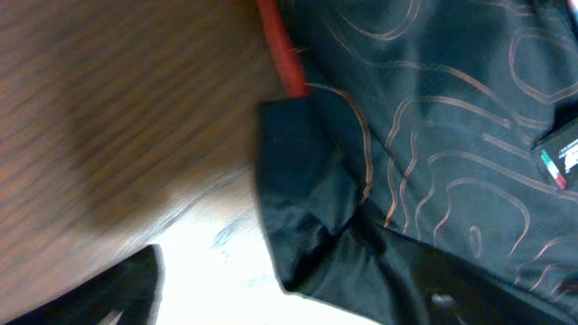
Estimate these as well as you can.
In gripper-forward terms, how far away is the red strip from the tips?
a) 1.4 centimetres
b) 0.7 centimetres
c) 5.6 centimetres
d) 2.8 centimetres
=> c
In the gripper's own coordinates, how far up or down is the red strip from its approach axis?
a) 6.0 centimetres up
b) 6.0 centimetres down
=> a
